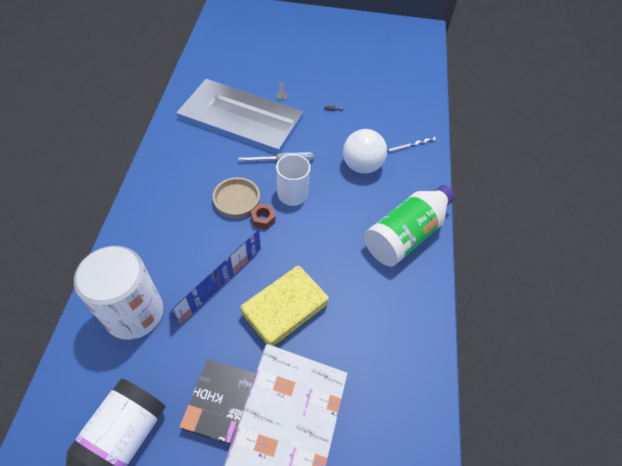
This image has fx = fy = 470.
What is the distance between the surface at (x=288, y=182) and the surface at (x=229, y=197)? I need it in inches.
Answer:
4.0
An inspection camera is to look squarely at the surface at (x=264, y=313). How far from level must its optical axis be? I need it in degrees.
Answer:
90
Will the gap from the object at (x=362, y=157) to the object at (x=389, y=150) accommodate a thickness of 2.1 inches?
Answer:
no
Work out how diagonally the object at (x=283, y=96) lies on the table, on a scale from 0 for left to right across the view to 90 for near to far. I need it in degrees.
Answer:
87
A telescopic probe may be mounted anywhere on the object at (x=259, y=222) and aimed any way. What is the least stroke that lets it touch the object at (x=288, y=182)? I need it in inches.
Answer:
1.0
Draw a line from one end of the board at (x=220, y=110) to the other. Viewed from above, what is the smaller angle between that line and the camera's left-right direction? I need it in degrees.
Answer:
23
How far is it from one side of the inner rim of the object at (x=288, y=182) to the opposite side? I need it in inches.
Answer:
1.8
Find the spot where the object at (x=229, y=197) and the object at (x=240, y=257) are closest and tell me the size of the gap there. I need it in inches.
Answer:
1.5
